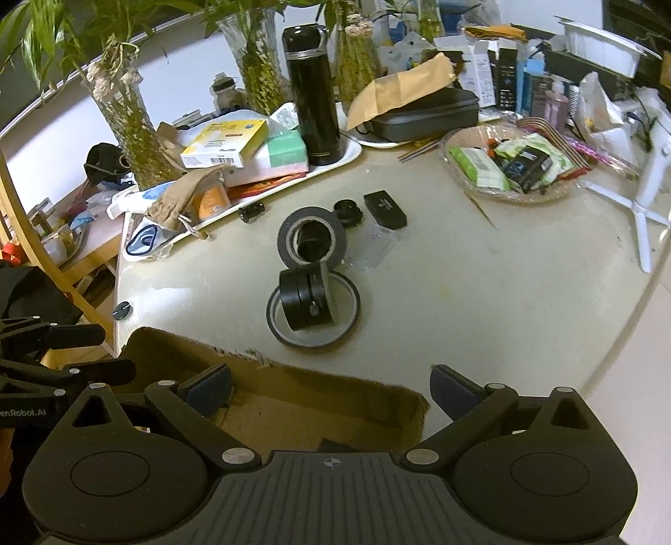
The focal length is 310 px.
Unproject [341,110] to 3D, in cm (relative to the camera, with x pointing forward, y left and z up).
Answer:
(64.7, -2.3, 42.3)

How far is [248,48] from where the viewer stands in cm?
42.0

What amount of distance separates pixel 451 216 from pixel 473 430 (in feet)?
1.174

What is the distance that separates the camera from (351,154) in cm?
49.5

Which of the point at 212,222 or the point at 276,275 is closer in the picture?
the point at 276,275

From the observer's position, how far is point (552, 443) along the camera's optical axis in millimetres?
52

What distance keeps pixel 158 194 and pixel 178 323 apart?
26.5 centimetres

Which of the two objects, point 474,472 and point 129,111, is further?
point 129,111

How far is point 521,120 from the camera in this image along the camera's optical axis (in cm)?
45.8

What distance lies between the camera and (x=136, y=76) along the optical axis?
0.242m

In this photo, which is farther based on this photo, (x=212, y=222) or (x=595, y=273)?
(x=212, y=222)

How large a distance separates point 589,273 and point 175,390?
1.343 ft

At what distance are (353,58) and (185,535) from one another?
738mm

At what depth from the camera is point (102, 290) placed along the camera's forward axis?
0.763 metres

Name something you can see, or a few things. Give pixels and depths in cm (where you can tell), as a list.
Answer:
- black tape roll (311, 242): 33.2 cm
- pale table (482, 294): 29.5 cm
- thin flat ring (356, 313)
- small black block (385, 209): 37.9 cm
- knurled knob (347, 212): 38.0 cm

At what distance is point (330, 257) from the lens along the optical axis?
323 millimetres

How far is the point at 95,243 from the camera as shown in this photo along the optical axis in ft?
2.204

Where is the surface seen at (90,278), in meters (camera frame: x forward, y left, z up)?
(0.752, 0.732, 0.040)
